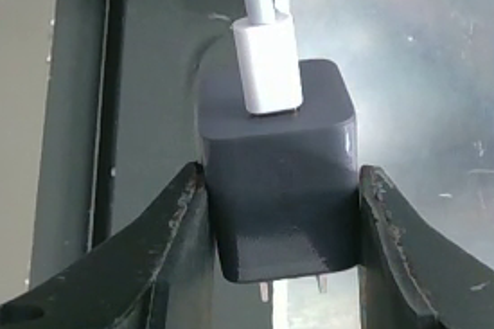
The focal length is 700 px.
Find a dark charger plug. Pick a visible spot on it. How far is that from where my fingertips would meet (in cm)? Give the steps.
Where the fingertips would meet: at (286, 183), depth ≈ 14.9 cm
Dark charger plug: at (279, 171), depth ≈ 12.1 cm
Forward = object depth − fingertip depth = 12.1 − 14.9 = -2.8 cm
Right of the fingertips ≈ -0.1 cm
Down from the fingertips ≈ -0.6 cm
Distance = √(forward² + right² + down²) = √((-2.8)² + (-0.1)² + (-0.6)²) = 2.9 cm
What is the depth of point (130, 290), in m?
0.084
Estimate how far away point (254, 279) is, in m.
0.133
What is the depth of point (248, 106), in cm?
12.2
